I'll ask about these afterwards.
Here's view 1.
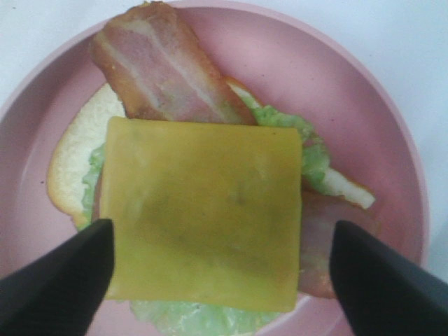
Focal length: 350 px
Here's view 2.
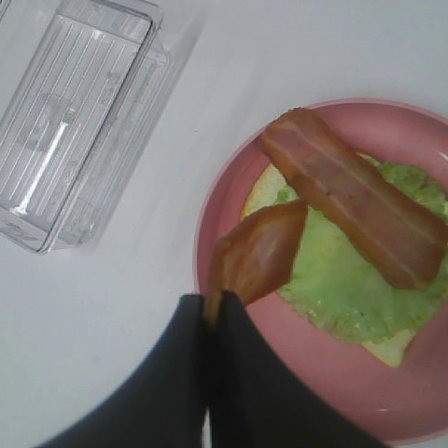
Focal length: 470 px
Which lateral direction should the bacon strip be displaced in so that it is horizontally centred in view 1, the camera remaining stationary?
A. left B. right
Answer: B
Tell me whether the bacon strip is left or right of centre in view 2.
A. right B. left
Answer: A
